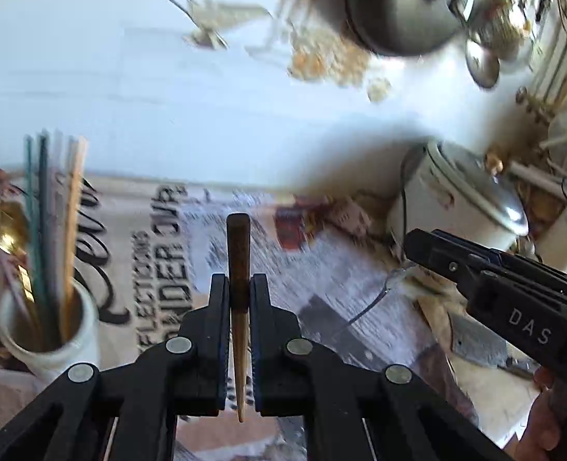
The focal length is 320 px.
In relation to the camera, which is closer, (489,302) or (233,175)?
(489,302)

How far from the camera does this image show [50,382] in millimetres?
226

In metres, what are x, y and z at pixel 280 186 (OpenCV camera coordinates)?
(-0.005, -0.075, 0.542)

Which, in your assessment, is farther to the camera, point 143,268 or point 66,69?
point 143,268

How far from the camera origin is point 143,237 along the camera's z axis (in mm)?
414

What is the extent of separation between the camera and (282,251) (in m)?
0.50

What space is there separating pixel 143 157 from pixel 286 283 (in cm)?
27.2

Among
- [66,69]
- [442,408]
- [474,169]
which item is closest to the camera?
[442,408]

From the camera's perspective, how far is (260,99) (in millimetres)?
408

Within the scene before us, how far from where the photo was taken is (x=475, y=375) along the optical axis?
0.43 m

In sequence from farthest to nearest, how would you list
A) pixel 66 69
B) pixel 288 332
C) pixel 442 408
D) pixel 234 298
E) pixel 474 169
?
1. pixel 474 169
2. pixel 66 69
3. pixel 234 298
4. pixel 288 332
5. pixel 442 408

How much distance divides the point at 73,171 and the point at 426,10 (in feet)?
1.43

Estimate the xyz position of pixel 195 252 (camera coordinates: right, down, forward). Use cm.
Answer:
(-12.2, 3.1, 43.3)

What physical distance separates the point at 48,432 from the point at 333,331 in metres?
0.41

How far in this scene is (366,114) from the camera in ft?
1.61

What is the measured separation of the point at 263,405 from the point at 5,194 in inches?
18.48

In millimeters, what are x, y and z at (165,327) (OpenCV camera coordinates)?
(-132, 115, 338)

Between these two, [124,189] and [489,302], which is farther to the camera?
[124,189]

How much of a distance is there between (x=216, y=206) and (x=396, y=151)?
0.36m

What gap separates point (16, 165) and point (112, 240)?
0.18 m

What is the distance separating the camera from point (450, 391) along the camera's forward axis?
39.6 cm

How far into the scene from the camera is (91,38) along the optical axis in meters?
0.26

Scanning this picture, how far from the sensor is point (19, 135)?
298 mm
